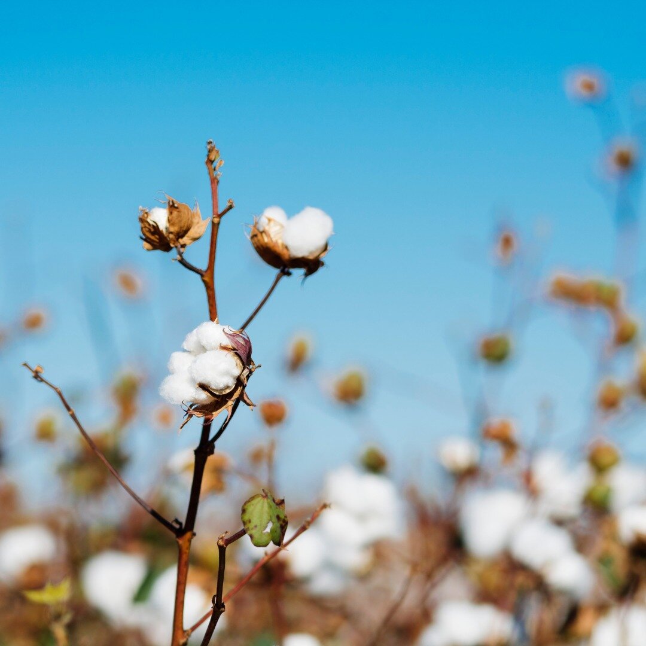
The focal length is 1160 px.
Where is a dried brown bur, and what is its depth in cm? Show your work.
Location: (280, 250)
Edges: (250, 232), (317, 269)
Span in pixels = sqrt((317 - 250)**2 + (269 - 232)**2) = 77 px
Physical span ~ 4.6 cm
Distance = focal length * physical span / span in pixels = 1160 * 4.6 / 77 = 69.3 cm
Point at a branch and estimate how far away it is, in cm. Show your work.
Location: (100, 453)
Edges: (25, 362), (175, 535)
Span in pixels = sqrt((175 - 25)**2 + (535 - 362)**2) = 229 px
Physical span ~ 13.1 cm
Distance = focal length * physical span / span in pixels = 1160 * 13.1 / 229 = 66.4 cm
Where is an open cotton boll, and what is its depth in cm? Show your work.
Location: (113, 583)
Edges: (112, 621), (114, 550)
Span in pixels = sqrt((114 - 112)**2 + (621 - 550)**2) = 71 px
Physical span ~ 8.0 cm
Distance = focal length * physical span / span in pixels = 1160 * 8.0 / 71 = 130.7 cm
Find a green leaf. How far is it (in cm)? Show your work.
Location: (264, 518)
Edges: (262, 490), (268, 543)
Span in pixels = sqrt((268 - 262)**2 + (543 - 490)**2) = 53 px
Physical span ~ 3.0 cm
Distance = focal length * physical span / span in pixels = 1160 * 3.0 / 53 = 65.7 cm
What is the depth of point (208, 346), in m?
0.630
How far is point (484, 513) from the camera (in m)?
1.412
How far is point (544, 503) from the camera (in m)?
1.491
